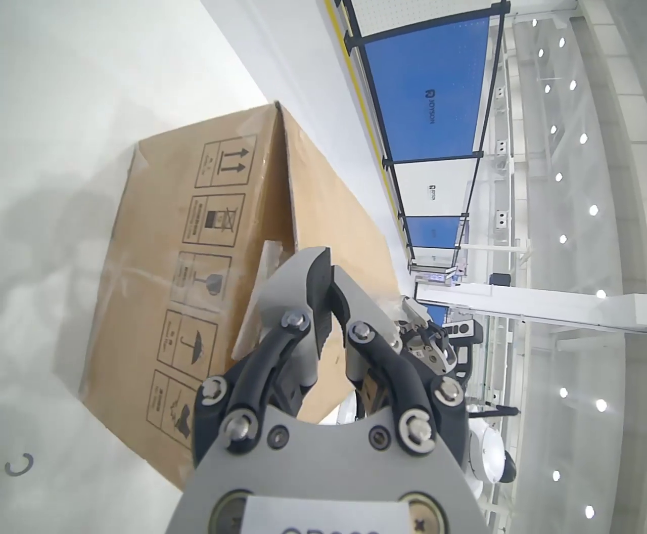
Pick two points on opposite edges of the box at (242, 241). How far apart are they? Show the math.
True size ≈ 26.9 cm
Edge pixels: (83, 382), (329, 166)
Apparent size = √((329 − 83)² + (382 − 166)²) = 327 px
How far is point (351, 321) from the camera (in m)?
0.094
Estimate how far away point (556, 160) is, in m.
4.724
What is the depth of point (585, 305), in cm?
386.9
